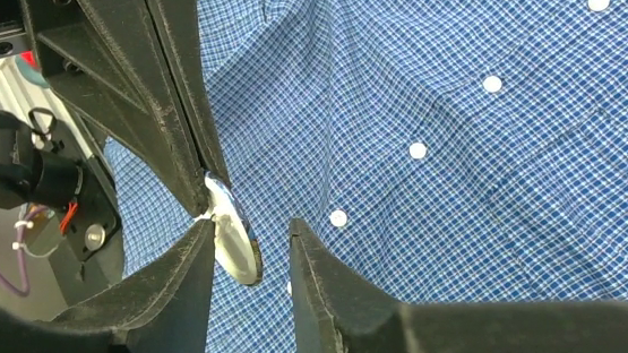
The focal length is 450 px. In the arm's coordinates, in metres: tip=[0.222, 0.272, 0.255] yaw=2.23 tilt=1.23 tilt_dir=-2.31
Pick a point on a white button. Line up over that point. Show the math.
White button: pixel (599, 1)
Spot straight below the gripper: (250, 227)
Gap right in the image: about 0.173 m
Gap up in the image: about 0.192 m
Image right, in the arm's axes = (cos(yaw), sin(yaw)) = (cos(2.23), sin(2.23)) = (-0.612, 0.790)
Image up, in the arm's axes = (-sin(yaw), cos(yaw)) = (-0.790, -0.612)
Move = gap right * image right + gap up * image up = 0.173 * (-0.612, 0.790) + 0.192 * (-0.790, -0.612) = (-0.258, 0.019) m
Goal = tip + move = (0.222, 0.272) + (-0.258, 0.019) = (-0.036, 0.291) m
Distance to move = sqrt((-0.258)^2 + 0.019^2) = 0.259 m
Already lined up (within 0.02 m)? 0.259 >= 0.02, so no
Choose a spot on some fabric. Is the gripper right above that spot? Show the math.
Fabric: pixel (352, 46)
Spot straight below the gripper: (250, 227)
Gap right in the image: about -0.015 m (measured parallel to the ground, though from here the point appears right of the landing spot)
Gap up in the image: about 0.205 m
Image right, in the arm's axes = (cos(yaw), sin(yaw)) = (cos(2.23), sin(2.23)) = (-0.612, 0.790)
Image up, in the arm's axes = (-sin(yaw), cos(yaw)) = (-0.790, -0.612)
Move = gap right * image right + gap up * image up = -0.015 * (-0.612, 0.790) + 0.205 * (-0.790, -0.612) = (-0.153, -0.137) m
Goal = tip + move = (0.222, 0.272) + (-0.153, -0.137) = (0.069, 0.135) m
Distance to move = sqrt((-0.153)^2 + (-0.137)^2) = 0.205 m
Lined up (within 0.02 m)? 0.205 >= 0.02, so no
